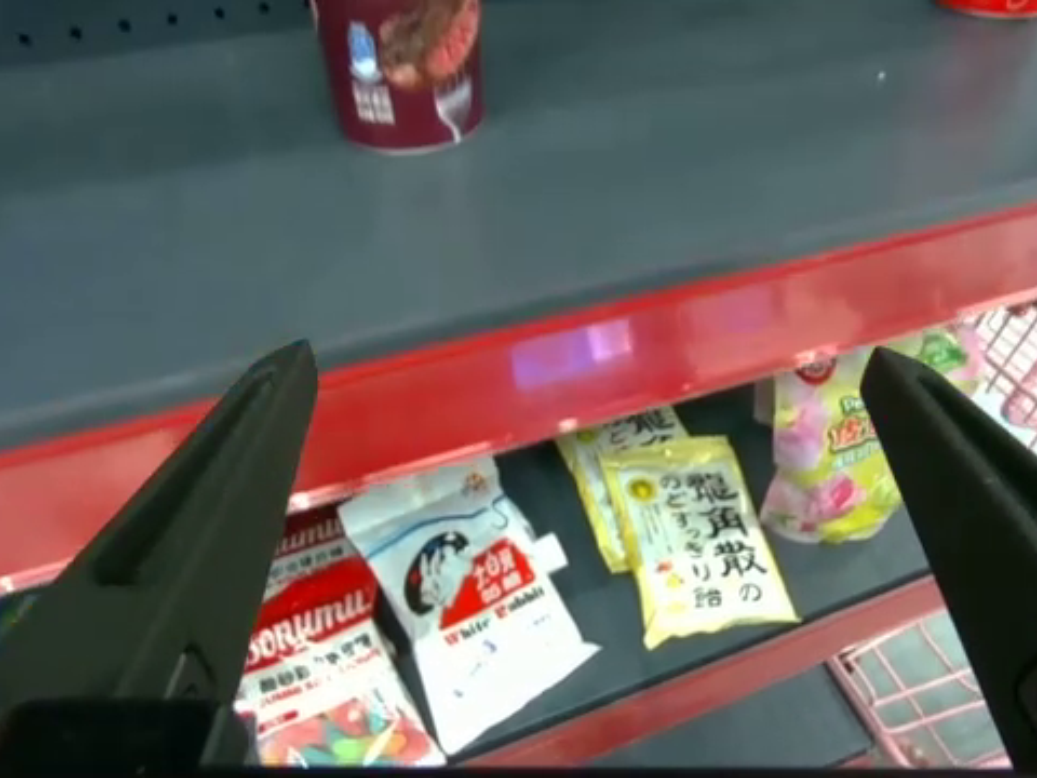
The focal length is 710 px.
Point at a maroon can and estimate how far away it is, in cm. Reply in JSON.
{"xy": [400, 44], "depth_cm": 26.8}
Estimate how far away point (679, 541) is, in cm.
61.0
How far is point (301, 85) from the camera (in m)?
0.356
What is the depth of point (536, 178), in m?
0.286
